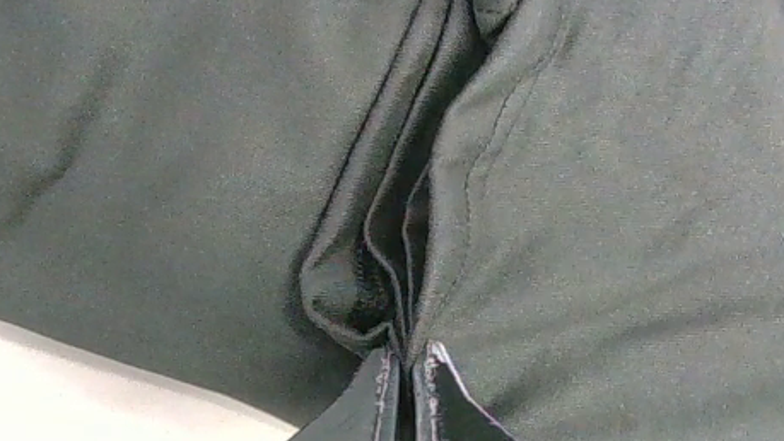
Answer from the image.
The TCP must translate sideways to align with the black cloth at (x=229, y=127), by 4 centimetres left.
The axial distance from the jaws to the black cloth at (x=229, y=127) is 3 centimetres.
